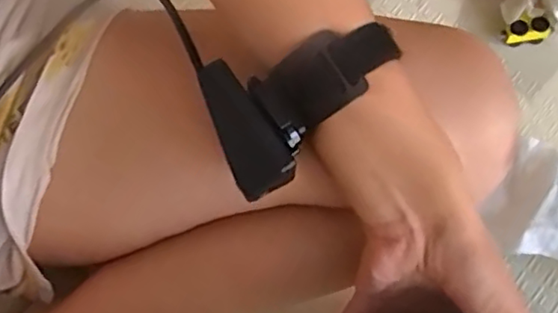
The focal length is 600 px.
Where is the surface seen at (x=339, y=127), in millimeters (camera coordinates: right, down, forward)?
(31, -15, 291)

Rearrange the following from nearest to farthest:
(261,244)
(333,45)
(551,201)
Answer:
(333,45) → (261,244) → (551,201)

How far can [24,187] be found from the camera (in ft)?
1.25

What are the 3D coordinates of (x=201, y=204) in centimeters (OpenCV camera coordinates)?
(-4.6, 2.9, 37.3)

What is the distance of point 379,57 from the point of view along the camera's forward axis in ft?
0.93

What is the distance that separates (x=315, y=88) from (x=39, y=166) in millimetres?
193

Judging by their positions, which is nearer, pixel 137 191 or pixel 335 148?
pixel 335 148

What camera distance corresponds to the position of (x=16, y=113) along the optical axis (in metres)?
0.38

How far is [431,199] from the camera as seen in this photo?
287 mm

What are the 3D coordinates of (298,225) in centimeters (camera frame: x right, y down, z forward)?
(1.3, 4.1, 35.9)

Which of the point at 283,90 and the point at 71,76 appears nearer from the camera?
the point at 283,90

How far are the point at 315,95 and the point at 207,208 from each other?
122 mm

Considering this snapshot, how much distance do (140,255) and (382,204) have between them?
178mm

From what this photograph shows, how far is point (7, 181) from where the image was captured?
37.6cm

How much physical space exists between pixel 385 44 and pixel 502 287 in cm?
13.1

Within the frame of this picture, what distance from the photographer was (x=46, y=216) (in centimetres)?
38.8

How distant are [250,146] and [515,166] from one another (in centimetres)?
25.3

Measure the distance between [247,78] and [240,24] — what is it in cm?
2.8

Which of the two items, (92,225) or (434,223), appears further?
(92,225)

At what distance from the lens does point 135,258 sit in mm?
398

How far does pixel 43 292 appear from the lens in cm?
44.8

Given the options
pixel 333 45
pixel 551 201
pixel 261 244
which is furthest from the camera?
pixel 551 201

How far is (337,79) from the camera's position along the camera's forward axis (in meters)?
0.28
